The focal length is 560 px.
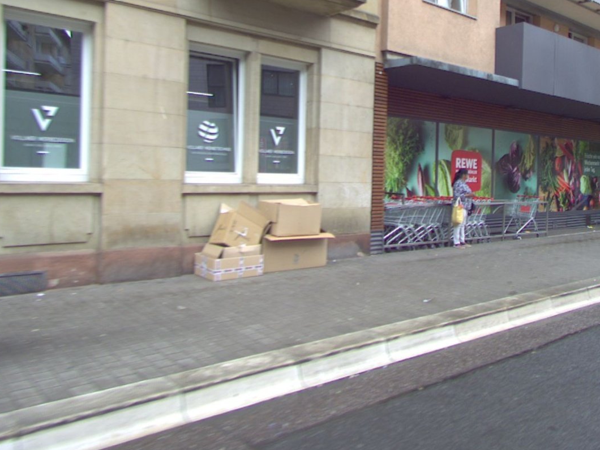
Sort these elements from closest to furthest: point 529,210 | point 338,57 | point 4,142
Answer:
point 4,142 < point 338,57 < point 529,210

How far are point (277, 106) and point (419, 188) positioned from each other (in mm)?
3505

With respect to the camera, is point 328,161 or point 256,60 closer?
point 256,60

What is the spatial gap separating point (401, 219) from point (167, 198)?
4836mm

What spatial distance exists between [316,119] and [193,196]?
242cm

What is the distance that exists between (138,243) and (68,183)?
1.11m

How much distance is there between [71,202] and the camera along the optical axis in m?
6.76

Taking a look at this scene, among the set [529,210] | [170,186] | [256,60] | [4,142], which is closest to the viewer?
[4,142]

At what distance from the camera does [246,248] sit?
7610mm

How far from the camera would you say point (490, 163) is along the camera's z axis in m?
13.5

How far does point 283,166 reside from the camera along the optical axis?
8961 millimetres

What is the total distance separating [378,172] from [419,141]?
263cm

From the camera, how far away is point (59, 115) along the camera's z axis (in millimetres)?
6879

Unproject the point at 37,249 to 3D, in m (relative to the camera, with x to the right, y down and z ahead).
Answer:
(-2.99, 0.26, 6.63)

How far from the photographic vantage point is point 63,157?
6966 millimetres

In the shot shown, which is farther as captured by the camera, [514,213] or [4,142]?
[514,213]

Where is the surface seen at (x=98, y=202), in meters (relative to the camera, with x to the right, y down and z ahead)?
(-2.44, -0.27, 6.97)

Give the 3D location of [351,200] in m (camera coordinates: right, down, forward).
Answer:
(0.88, -0.40, 9.40)

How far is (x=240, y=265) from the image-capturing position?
24.8 ft

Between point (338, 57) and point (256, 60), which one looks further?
point (338, 57)

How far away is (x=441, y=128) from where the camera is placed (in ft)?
40.6

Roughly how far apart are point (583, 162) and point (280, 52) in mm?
11843

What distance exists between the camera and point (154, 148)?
7.22m
